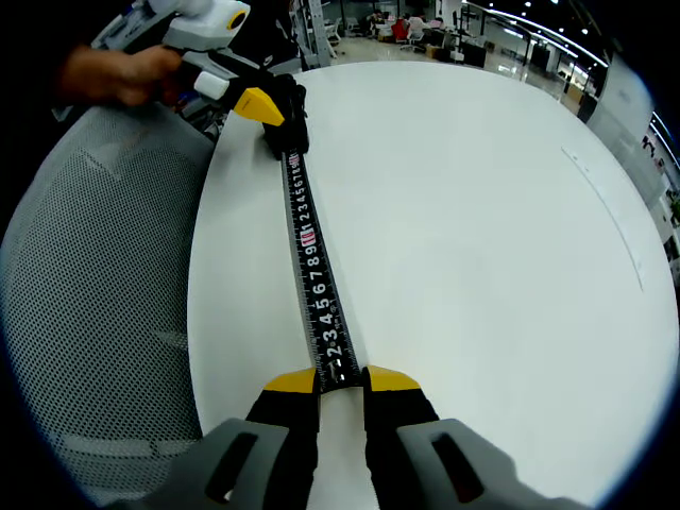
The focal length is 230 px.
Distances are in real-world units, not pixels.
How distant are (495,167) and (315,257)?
22.5 centimetres

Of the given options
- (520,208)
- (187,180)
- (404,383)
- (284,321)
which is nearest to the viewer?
(404,383)

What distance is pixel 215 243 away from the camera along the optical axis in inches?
7.23

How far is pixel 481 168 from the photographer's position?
19.7 cm

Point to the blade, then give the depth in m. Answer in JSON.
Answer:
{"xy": [313, 267], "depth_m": 0.153}

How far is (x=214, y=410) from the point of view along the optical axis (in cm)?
11.9

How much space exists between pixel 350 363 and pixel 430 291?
7.4 centimetres

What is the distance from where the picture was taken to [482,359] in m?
0.120

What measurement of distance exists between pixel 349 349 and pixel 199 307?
5.07 inches

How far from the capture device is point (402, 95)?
0.289 m

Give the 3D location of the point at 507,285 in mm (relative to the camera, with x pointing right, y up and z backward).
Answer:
(127, -17, -140)

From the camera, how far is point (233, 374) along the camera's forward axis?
5.19 inches

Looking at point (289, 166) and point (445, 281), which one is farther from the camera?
point (289, 166)

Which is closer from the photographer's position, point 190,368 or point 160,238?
point 190,368

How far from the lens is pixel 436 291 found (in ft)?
0.477

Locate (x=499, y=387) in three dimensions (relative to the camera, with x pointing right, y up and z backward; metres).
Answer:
(0.107, -0.085, -0.109)

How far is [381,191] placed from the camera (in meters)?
0.189

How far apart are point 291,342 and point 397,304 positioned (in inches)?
2.95
